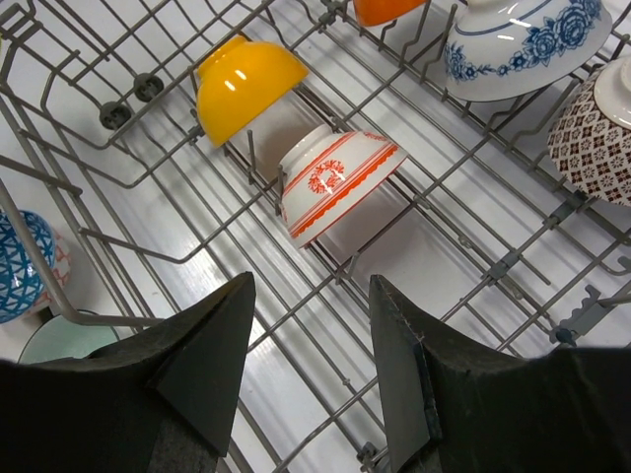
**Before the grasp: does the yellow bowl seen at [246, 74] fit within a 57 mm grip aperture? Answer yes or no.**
no

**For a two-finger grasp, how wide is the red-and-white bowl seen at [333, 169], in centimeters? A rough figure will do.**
My estimate is 9 cm.

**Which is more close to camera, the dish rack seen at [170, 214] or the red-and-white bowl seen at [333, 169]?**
The red-and-white bowl sits closer.

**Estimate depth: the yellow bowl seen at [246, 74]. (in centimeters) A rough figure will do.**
30 cm, roughly.

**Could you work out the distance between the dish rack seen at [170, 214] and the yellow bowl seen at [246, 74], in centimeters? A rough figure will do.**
About 19 cm, straight-line.

